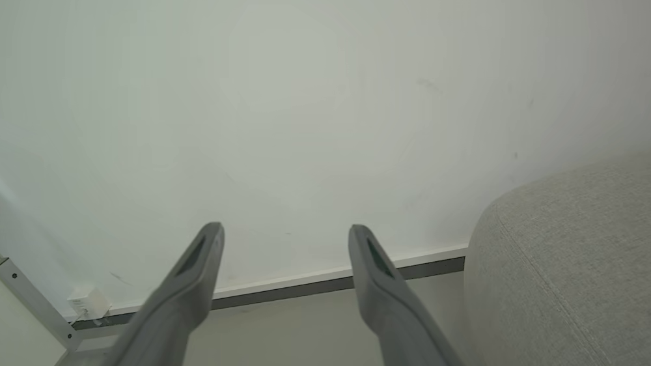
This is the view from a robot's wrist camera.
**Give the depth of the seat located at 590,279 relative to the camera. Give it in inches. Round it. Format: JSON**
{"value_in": 10}

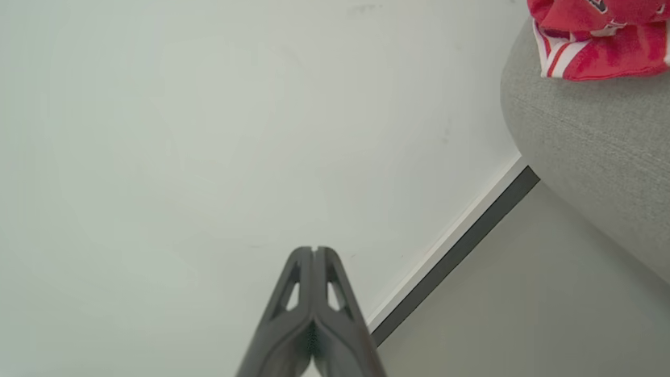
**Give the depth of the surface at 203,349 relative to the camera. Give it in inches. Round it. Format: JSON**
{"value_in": 32}

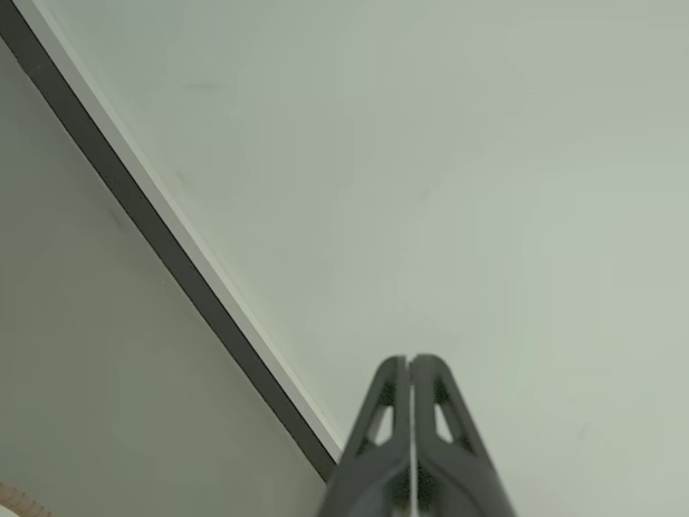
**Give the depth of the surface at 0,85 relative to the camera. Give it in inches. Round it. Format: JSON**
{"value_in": 25}

